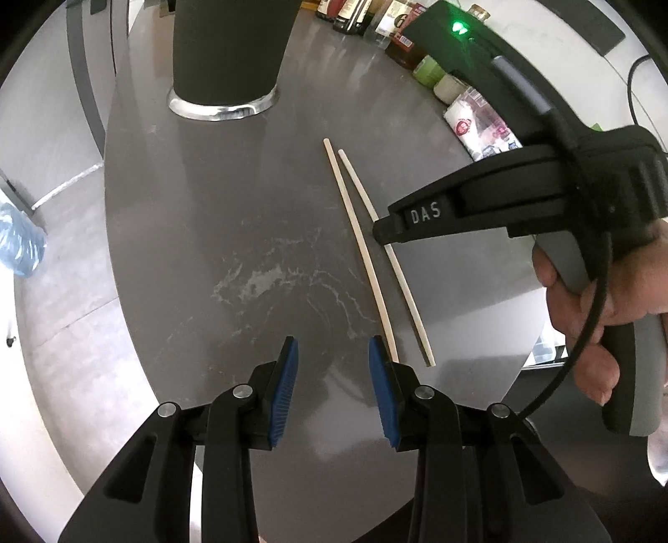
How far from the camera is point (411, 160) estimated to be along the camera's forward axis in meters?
0.248

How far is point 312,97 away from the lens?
0.758ft

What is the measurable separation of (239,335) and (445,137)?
0.352 m

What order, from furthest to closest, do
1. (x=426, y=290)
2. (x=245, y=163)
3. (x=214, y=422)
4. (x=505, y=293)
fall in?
1. (x=505, y=293)
2. (x=426, y=290)
3. (x=245, y=163)
4. (x=214, y=422)

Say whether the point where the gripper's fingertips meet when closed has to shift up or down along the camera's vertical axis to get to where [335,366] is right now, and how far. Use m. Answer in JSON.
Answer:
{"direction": "down", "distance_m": 0.020}

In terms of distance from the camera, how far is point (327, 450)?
0.451ft

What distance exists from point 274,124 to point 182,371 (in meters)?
0.211

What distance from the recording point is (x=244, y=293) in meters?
0.150

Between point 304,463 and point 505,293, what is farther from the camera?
point 505,293

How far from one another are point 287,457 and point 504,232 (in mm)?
336

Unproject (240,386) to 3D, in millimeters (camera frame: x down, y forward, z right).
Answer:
(37, 81, -33)

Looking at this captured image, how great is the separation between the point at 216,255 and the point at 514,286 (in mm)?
307

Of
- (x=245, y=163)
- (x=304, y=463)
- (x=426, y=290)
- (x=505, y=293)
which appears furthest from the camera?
(x=505, y=293)

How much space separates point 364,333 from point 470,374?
110mm

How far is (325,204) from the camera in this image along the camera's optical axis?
191 mm

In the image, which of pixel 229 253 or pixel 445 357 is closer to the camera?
pixel 229 253

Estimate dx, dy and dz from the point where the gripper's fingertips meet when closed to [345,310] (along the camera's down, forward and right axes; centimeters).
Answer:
(-1.4, 4.0, 0.7)

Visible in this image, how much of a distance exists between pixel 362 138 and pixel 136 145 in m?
0.217

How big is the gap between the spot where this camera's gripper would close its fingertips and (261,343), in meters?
0.046

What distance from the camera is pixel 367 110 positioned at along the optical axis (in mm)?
255

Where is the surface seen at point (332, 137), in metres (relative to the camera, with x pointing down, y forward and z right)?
(-0.134, 0.218, -0.003)

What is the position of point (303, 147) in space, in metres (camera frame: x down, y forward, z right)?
(-0.115, 0.202, -0.028)

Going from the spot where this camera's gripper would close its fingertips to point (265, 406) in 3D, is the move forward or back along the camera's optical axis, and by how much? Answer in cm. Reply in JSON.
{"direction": "back", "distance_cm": 5.5}

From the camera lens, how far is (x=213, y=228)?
155 millimetres

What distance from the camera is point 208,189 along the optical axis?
0.161 metres

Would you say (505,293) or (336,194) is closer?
(336,194)

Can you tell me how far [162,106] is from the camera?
0.166m
